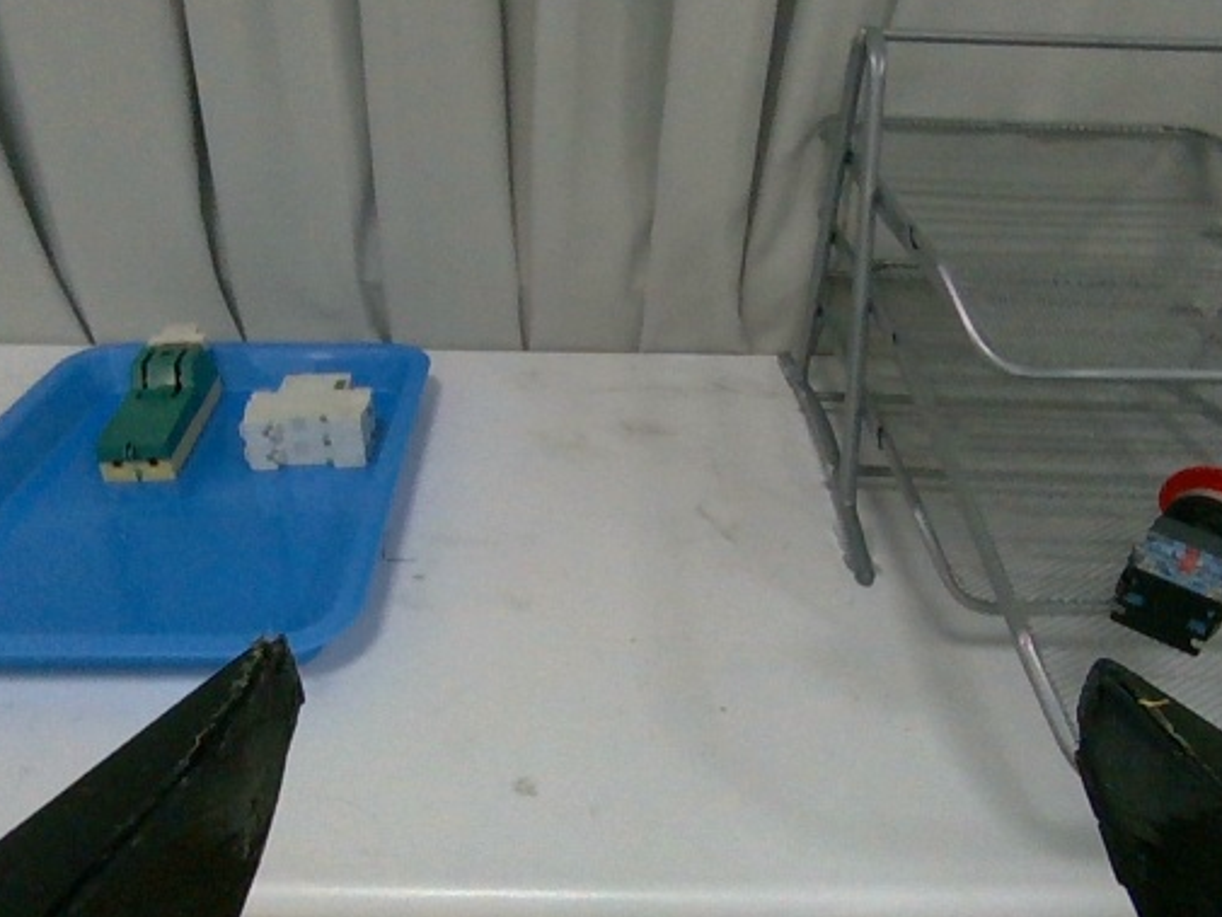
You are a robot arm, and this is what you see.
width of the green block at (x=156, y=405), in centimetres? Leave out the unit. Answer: 5.5
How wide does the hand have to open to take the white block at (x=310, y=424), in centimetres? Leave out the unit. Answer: 8.1
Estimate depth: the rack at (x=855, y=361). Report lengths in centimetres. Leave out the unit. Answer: 55.7
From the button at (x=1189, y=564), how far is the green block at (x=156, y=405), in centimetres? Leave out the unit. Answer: 57.9
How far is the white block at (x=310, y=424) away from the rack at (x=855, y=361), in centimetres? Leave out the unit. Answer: 33.4
